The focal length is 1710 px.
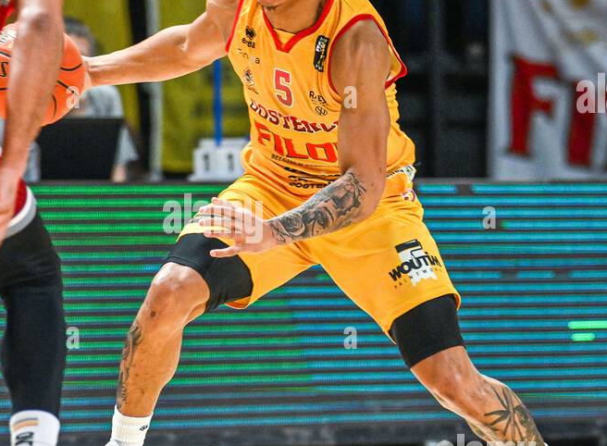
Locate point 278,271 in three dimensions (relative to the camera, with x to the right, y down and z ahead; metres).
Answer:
(-0.08, 0.16, 5.46)

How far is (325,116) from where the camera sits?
5227 millimetres

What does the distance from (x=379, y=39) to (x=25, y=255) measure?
1638 mm

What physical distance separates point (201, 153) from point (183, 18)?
5.06ft

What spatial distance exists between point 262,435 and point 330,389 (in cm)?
44

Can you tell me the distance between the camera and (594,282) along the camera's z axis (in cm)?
902

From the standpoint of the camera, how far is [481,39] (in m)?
10.7

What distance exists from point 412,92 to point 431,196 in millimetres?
1897

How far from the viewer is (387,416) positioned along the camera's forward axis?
8436 mm

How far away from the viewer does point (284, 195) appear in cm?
547

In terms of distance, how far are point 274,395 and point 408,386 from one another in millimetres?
706

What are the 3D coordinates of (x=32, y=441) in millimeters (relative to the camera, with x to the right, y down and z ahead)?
(-601, 486, 3764)

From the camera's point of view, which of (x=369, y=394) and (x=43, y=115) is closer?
(x=43, y=115)

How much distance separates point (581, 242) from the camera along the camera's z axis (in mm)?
9043

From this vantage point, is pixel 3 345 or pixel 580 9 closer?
pixel 3 345

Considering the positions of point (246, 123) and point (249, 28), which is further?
point (246, 123)

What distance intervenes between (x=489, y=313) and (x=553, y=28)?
2.50m

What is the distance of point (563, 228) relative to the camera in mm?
9032

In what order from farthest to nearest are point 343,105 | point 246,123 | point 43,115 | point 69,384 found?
point 246,123
point 69,384
point 343,105
point 43,115

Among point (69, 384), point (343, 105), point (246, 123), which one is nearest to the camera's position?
point (343, 105)

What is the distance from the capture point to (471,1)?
10.6 metres

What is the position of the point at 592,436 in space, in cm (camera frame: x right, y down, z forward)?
(148, 109, 882)

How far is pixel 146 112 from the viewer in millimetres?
10146
